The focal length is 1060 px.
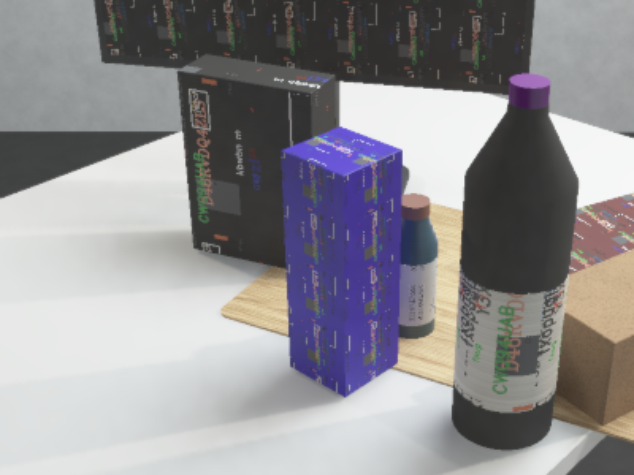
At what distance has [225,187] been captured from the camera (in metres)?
1.136

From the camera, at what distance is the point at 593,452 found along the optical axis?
2142 millimetres

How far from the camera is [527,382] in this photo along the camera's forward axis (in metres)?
0.846

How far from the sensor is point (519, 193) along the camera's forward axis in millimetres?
768

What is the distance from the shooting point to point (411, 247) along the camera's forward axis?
982 mm

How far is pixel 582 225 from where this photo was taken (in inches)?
45.47

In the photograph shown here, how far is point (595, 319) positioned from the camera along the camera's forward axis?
891 millimetres

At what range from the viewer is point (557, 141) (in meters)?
0.777

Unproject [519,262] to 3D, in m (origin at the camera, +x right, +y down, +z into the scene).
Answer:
(0.152, 0.018, 0.791)

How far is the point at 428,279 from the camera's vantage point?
3.284ft

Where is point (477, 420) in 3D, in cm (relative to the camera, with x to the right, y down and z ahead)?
(13.4, 15.3, 87.5)

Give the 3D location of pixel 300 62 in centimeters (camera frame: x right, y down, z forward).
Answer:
(-1.8, -20.0, 123.4)
